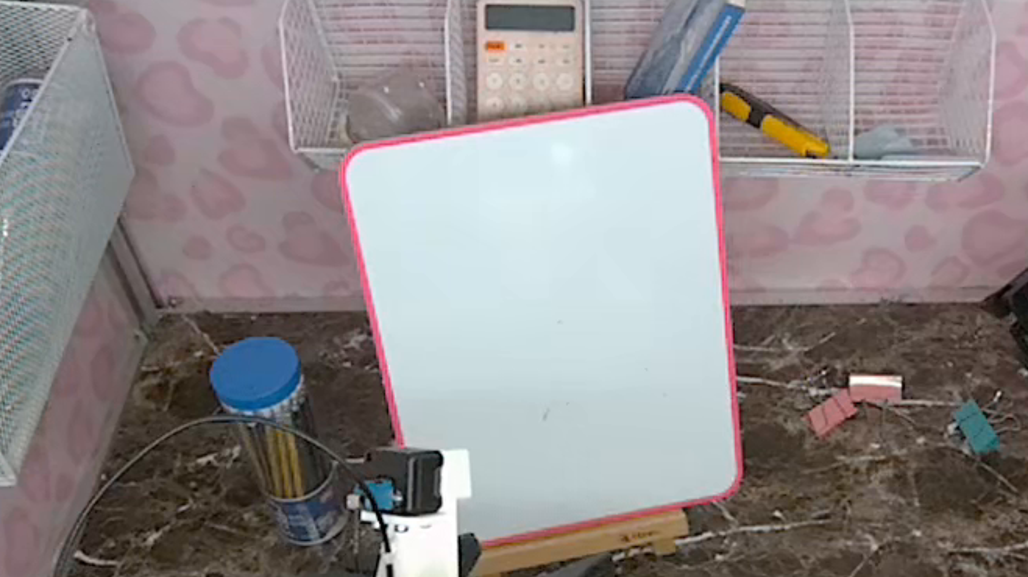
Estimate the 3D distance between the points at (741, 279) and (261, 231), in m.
0.506
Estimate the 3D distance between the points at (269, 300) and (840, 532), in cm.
66.7
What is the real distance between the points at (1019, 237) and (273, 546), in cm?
80.4
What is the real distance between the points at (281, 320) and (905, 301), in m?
0.668
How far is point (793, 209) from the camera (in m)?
1.192
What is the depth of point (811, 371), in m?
1.168
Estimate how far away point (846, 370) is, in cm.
117.6
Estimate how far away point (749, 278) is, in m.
1.260
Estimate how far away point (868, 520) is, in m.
1.059
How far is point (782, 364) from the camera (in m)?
1.182
